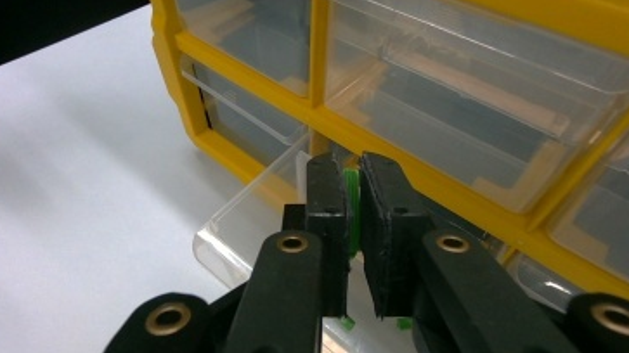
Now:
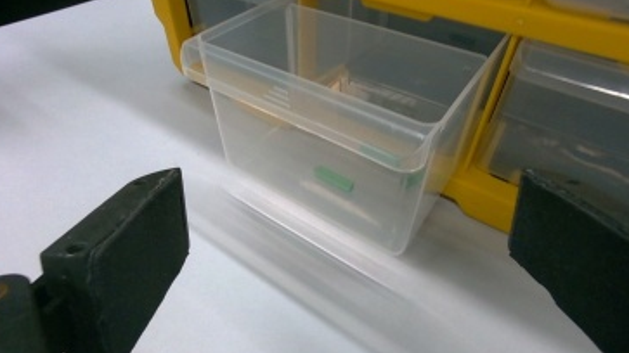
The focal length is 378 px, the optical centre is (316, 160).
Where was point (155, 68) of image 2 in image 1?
[168, 125]
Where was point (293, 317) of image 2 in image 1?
out of view
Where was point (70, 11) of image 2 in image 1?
[83, 36]
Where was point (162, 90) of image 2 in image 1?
[175, 158]
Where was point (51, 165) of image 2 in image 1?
[74, 253]
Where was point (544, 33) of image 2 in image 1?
[540, 259]
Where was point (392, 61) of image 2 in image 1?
hidden
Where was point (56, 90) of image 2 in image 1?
[74, 152]
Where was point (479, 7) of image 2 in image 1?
[482, 216]
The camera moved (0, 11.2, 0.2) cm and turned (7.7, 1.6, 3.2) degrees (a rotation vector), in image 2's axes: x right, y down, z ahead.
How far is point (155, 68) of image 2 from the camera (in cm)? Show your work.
In image 1: (168, 125)
Lens distortion: small
Corrected for the turn = (168, 125) rotated by (-7.7, -1.6, -3.2) degrees = (156, 184)
Disparity in y = 184 - 68 = 116 px
Pixels from centre = 184 - 160 = 24 px
Depth = (focal length · move down - pixels from centre · move ahead) / disparity = (378 · 11.2 - 24 · 0.2) / 116 = (4233.6 - 4.8) / 116 = 4228.8 / 116 = 36.5 cm
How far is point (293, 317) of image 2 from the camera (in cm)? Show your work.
In image 1: out of view, so can't triangulate
Depth by eye ≈ 17.9 cm
